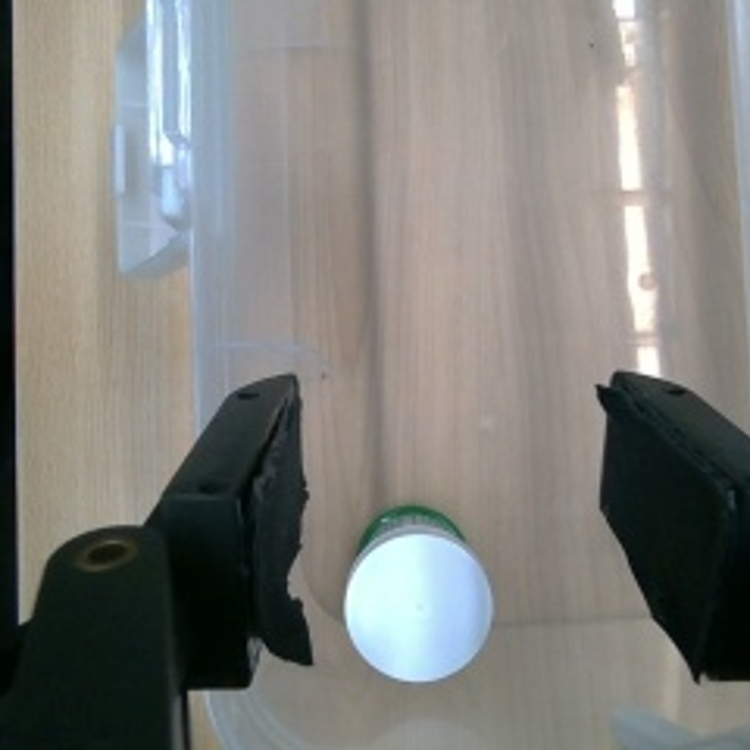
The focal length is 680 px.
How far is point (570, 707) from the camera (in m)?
0.239
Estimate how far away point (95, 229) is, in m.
0.246
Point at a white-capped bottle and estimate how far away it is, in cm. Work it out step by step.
Pixel: (417, 601)
Endpoints: (345, 595), (492, 595)
Apparent size = 492 - 345 = 147 px
Actual size ≈ 4.0 cm
Distance from the camera = focal length · actual size / apparent size = 680 · 4.0 / 147 = 18.5 cm
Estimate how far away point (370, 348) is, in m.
0.244
